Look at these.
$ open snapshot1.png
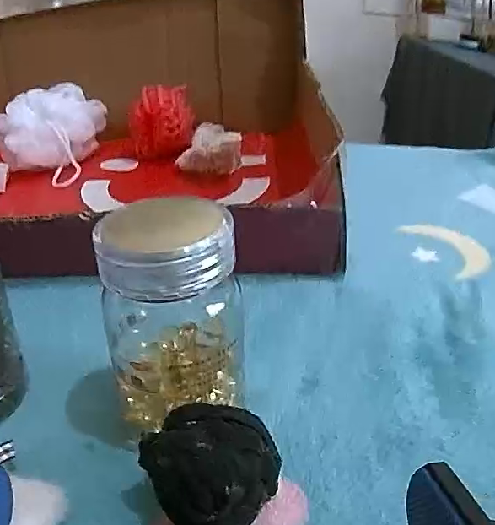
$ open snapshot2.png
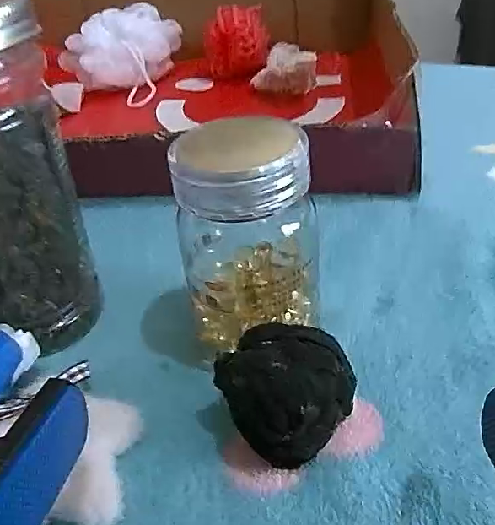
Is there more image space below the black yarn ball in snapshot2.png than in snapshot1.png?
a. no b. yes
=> b.
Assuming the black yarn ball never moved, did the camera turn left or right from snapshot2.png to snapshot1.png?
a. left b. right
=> b.
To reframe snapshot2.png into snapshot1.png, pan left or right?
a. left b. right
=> b.
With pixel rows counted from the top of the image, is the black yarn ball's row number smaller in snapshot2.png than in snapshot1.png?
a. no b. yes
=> b.
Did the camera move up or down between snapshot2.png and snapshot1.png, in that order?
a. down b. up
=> b.
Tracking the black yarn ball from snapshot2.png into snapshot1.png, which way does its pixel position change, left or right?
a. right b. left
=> b.
